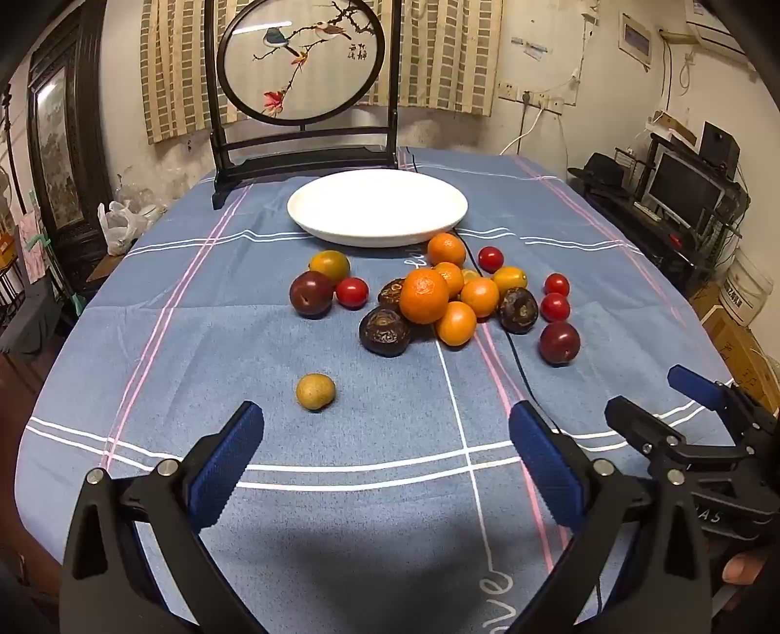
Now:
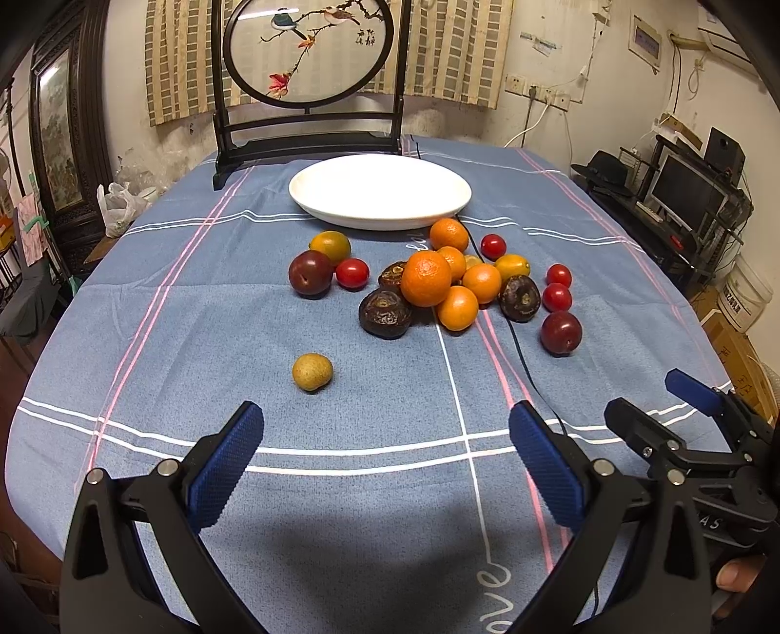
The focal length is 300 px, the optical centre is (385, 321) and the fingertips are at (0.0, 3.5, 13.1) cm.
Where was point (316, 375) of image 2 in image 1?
[319, 394]
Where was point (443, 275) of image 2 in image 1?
[440, 292]
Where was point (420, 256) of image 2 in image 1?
[417, 275]
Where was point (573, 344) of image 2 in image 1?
[572, 353]
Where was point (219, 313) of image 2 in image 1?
[223, 334]
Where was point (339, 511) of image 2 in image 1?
[344, 525]
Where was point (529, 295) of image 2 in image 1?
[526, 306]
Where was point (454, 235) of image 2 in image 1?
[451, 250]
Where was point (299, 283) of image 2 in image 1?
[300, 303]
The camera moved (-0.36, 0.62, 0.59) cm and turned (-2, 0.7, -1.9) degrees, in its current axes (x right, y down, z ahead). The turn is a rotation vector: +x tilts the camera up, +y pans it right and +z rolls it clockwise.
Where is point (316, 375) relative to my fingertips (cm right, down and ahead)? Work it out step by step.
Match in image 1: (319, 394)
Lens distortion: small
With the camera's turn undone = (319, 394) rotated by (2, -0.7, 1.9) degrees = (313, 381)
Shift in y = 381 − 375 = 6 px, too small to triangulate
Estimated depth ≈ 19.6 cm
Right of the camera ≈ -4.7 cm
Down from the camera ≈ 3.6 cm
From the fingertips = (right, down, depth) − fingertips = (-4.7, 3.6, 19.6) − (0.0, 3.5, 13.1) = (-4.7, 0.1, 6.5) cm
Between the fingers? no
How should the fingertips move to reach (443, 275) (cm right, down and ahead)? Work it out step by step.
Match in image 1: (440, 292)
Lens distortion: small
With the camera's turn undone = (440, 292) rotated by (2, -0.7, 1.9) degrees = (438, 283)
Shift in y = 283 − 275 = 8 px, too small to triangulate
Estimated depth ≈ 22.5 cm
Right of the camera = (x − centre x) × depth / focal length = (443 − 385) × 22.5 / 300 = 4.3 cm
Down from the camera = (y − centre y) × depth / focal length = (275 − 321) × 22.5 / 300 = -3.5 cm
From the fingertips = (right, down, depth) − fingertips = (4.3, -3.5, 22.5) − (0.0, 3.5, 13.1) = (4.3, -7.0, 9.4) cm
Between the fingers? no
